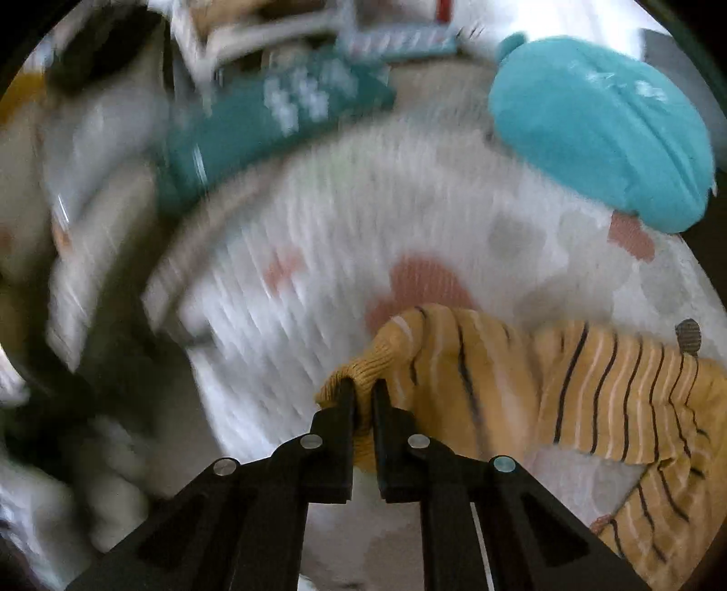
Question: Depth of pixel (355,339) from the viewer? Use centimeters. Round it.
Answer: 21 cm

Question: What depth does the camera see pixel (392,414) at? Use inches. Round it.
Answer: 4 in

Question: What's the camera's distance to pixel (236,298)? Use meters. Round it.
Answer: 0.24 m

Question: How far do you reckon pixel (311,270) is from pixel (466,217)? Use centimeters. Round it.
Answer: 16 cm

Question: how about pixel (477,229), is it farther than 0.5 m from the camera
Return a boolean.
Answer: false

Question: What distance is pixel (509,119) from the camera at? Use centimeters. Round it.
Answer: 24 cm

